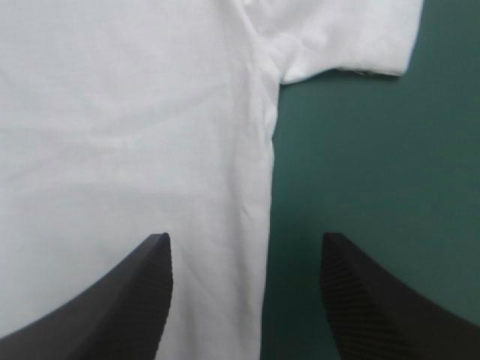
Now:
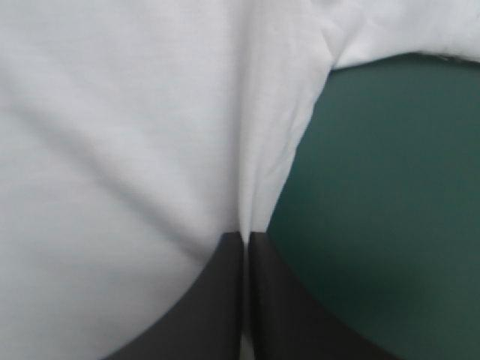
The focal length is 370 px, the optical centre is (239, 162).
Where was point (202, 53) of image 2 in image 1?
[184, 89]
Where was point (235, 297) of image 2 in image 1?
on the gripper
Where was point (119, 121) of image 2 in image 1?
[121, 141]
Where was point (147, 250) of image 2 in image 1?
[141, 240]
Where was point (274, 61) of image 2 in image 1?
[237, 93]
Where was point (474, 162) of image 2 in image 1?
[391, 164]
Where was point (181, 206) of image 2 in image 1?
[168, 204]
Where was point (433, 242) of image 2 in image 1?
[363, 227]
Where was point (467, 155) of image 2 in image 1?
[386, 159]
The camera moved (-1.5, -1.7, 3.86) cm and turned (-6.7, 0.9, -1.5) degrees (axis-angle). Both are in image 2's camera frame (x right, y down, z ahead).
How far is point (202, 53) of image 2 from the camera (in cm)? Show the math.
Match in image 1: (184, 89)
Lens distortion: small
Corrected for the turn = (184, 89) rotated by (6.7, -0.9, 1.5) degrees = (179, 41)
Disparity in x = 179 − 202 = -23 px
Pixels from centre = 179 − 239 = -60 px
Depth = (focal length × move right − pixels from centre × move ahead) / disparity = (370 × (-1.5) − (-60) × 3.86) / (-23) = (-555 − (-231.6)) / (-23) = -323.4 / (-23) = 14.1 cm
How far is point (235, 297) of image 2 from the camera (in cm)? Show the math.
Match in image 1: it moves with the camera, so can't triangulate
Depth by eye ≈ 8.6 cm
